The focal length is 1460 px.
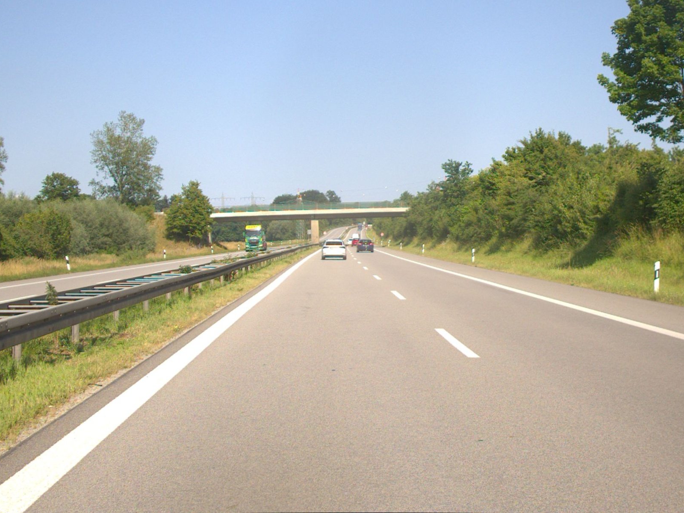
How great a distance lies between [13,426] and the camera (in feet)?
37.2

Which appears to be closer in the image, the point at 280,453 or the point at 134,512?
the point at 134,512

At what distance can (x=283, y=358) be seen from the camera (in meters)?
18.2

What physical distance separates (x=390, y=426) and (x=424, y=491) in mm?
3094

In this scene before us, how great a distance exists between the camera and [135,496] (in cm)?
858

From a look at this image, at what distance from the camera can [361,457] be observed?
1017 centimetres

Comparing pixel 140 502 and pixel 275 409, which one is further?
pixel 275 409

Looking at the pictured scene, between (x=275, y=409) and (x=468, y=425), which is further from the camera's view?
(x=275, y=409)

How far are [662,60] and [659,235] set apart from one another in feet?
27.7

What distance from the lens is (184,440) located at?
1090cm

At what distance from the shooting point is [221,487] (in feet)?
29.1

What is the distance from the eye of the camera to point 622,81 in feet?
181

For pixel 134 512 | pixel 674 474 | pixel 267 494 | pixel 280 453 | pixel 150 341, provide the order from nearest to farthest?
pixel 134 512
pixel 267 494
pixel 674 474
pixel 280 453
pixel 150 341

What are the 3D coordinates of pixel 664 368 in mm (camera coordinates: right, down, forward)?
(3751, 1298, 17034)

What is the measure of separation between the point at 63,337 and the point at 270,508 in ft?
37.0

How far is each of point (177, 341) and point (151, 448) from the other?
10400 millimetres

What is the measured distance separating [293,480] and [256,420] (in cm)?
299

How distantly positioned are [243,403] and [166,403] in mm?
714

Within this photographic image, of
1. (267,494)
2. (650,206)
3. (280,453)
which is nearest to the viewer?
(267,494)

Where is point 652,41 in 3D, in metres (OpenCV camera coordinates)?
(11.44, -7.88, 53.87)

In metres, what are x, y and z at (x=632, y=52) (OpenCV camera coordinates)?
(11.02, -7.67, 55.37)

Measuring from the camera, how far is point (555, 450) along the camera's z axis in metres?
10.5

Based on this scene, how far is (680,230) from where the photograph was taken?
55.7 m
